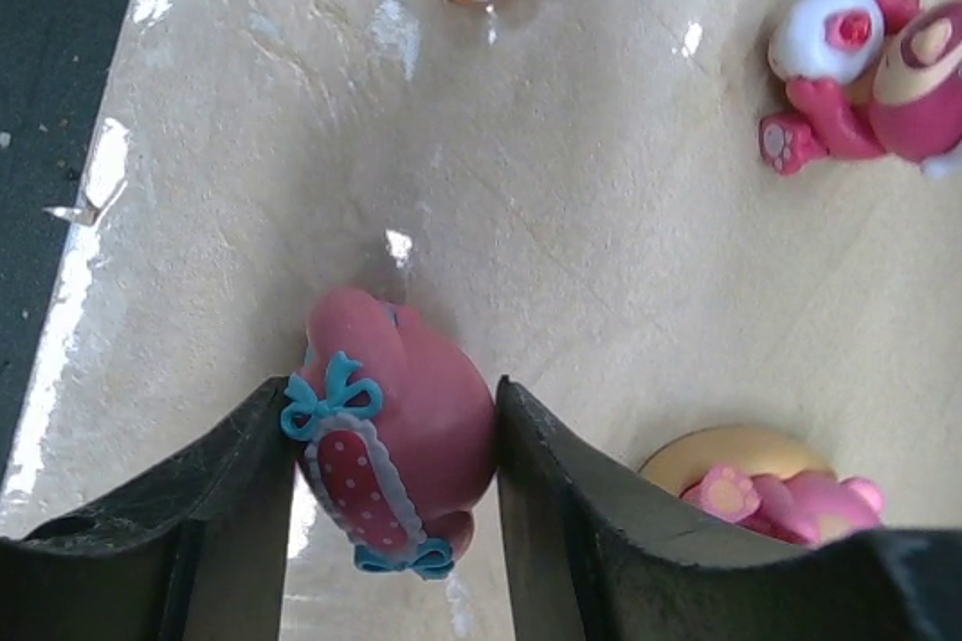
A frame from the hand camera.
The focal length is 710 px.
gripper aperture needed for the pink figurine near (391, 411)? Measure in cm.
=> around 4.1 cm
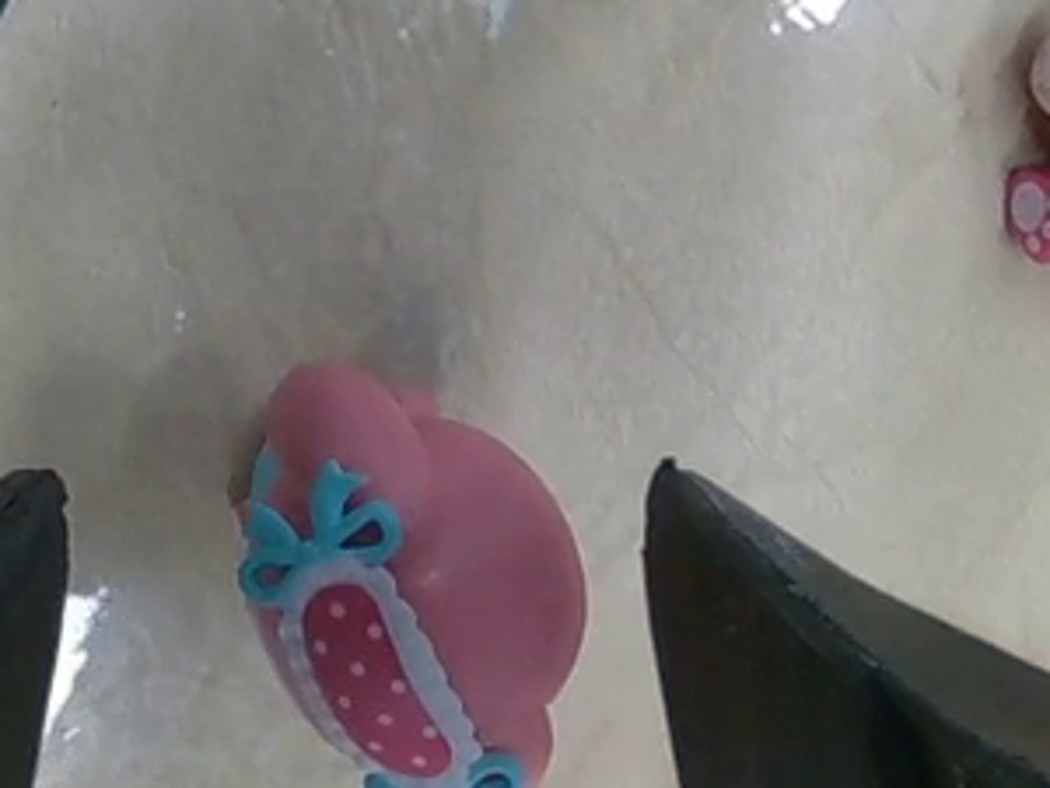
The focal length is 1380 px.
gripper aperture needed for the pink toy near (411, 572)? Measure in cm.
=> around 4.0 cm
